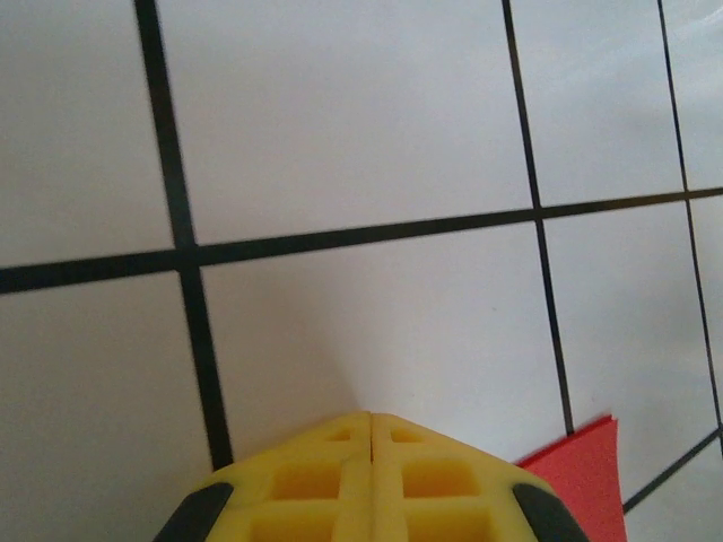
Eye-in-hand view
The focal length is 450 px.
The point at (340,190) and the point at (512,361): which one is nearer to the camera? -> The point at (340,190)
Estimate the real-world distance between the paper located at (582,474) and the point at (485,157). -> Around 3.9 in
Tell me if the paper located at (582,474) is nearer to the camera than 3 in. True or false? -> False
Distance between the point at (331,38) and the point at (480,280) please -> Around 2.7 in
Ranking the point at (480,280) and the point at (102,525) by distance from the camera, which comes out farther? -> The point at (480,280)
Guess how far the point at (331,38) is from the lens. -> Around 3.9 in
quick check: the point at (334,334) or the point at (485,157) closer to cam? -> The point at (334,334)
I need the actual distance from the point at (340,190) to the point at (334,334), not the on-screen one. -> Around 1.2 in
